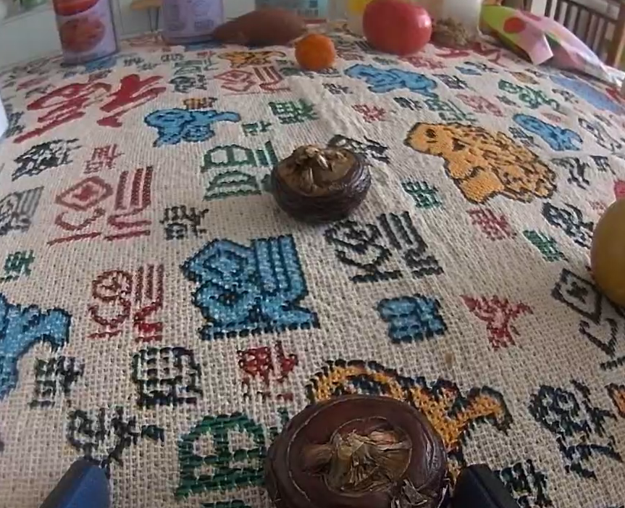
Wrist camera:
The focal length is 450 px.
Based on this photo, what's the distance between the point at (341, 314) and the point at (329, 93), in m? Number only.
0.20
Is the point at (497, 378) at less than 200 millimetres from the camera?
yes
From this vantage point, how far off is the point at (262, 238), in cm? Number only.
18
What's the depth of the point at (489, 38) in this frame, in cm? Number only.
53
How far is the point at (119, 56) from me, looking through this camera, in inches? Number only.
16
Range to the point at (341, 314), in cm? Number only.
15
